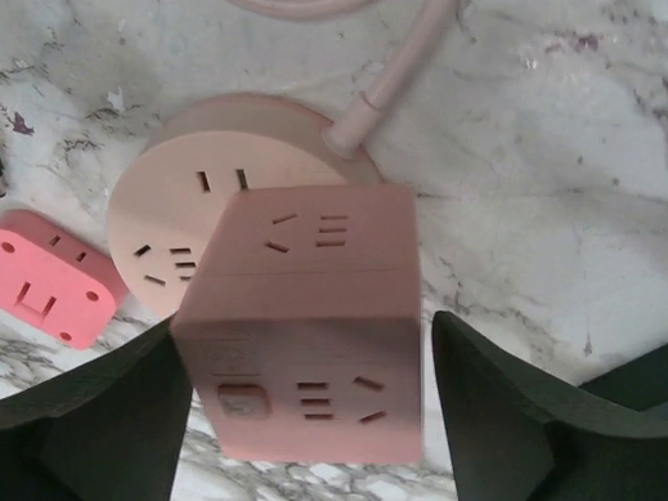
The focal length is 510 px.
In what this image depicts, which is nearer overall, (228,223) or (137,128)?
(228,223)

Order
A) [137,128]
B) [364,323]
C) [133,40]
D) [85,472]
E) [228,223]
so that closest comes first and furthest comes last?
[85,472], [364,323], [228,223], [133,40], [137,128]

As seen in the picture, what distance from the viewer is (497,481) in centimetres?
8.5

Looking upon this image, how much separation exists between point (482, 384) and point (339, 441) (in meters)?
0.059

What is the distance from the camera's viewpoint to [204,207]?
0.171 metres

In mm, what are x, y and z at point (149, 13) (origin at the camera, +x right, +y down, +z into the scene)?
(-59, -76, 162)

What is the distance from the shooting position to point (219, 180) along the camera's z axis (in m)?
0.163

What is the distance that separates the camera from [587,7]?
0.461 feet

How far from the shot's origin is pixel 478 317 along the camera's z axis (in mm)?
223

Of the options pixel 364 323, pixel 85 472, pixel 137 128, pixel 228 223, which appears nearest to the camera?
pixel 85 472

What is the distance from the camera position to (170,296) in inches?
7.86

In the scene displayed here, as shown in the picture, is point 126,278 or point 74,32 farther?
point 126,278

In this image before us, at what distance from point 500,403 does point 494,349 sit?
0.027 m

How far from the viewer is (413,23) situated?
0.151 metres

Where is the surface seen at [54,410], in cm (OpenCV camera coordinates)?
(-4.4, 2.5, 7.8)

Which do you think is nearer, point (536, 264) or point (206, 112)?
point (206, 112)

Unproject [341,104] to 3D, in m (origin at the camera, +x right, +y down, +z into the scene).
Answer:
(0.003, -0.049, 0.171)

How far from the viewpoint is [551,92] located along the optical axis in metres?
0.156

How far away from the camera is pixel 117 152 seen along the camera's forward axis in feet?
0.651

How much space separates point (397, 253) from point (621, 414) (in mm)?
66

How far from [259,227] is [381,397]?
5.8 centimetres

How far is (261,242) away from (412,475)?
246 millimetres

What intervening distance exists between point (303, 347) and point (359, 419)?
0.099 ft
